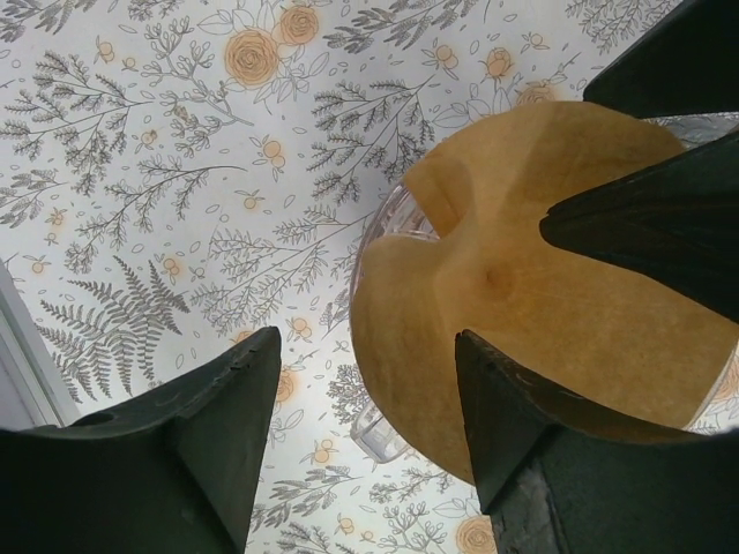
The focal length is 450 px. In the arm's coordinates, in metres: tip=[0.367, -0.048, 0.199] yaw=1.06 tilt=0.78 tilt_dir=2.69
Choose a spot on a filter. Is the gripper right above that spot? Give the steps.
Filter: pixel (520, 300)
Spot straight below the gripper: (365, 339)
Error right in the picture ≈ 0.051 m
Error up in the picture ≈ 0.014 m
Picture right, in the arm's axes = (cos(yaw), sin(yaw)) = (cos(1.06), sin(1.06)) = (0.489, 0.872)
Picture up, in the arm's axes = (-sin(yaw), cos(yaw)) = (-0.872, 0.489)
Move = error right × picture right + error up × picture up = 0.051 × (0.489, 0.872) + 0.014 × (-0.872, 0.489) = (0.013, 0.051) m
Goal = tip + move = (0.367, -0.048) + (0.013, 0.051) = (0.380, 0.003) m
Distance to move = √(0.013² + 0.051²) = 0.053 m
Lined up (within 0.02 m)? 0.053 ≥ 0.02, so no
